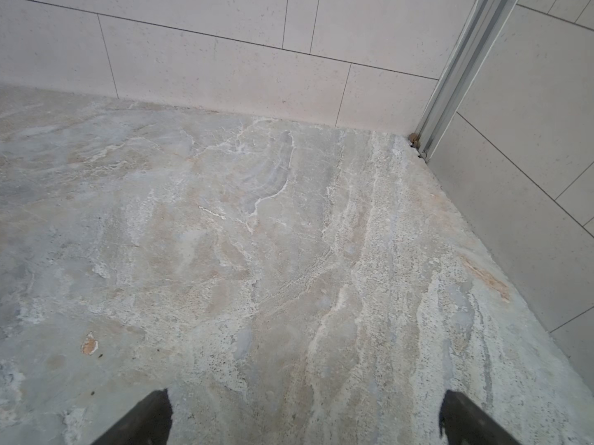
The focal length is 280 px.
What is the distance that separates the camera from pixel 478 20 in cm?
38.1

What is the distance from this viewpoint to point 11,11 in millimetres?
333

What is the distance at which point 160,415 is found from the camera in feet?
0.275

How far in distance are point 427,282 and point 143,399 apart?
8.76 inches

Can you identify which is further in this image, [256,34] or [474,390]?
[256,34]

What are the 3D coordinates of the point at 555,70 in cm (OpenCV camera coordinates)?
(27.6, -15.1, 30.6)

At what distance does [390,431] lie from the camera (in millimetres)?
150

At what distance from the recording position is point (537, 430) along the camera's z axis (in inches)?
6.46

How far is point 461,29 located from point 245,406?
0.497 m

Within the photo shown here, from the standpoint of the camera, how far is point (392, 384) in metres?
0.169

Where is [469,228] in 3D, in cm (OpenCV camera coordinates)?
(19.3, 0.8, 30.5)

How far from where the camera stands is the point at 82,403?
13.7 cm

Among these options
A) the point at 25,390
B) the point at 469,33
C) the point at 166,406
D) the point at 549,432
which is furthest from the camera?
the point at 469,33

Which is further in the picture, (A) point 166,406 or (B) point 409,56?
(B) point 409,56

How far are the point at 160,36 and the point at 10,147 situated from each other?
20.1 cm

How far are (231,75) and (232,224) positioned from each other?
0.810ft

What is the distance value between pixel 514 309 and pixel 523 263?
0.109m

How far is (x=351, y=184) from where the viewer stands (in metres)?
0.325

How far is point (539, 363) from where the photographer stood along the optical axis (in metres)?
0.200

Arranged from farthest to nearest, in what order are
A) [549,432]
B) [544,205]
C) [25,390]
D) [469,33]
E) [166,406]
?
[469,33] → [544,205] → [549,432] → [25,390] → [166,406]

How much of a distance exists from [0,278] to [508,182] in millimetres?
485

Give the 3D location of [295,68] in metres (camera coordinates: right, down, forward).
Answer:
(-0.002, -0.198, 0.405)
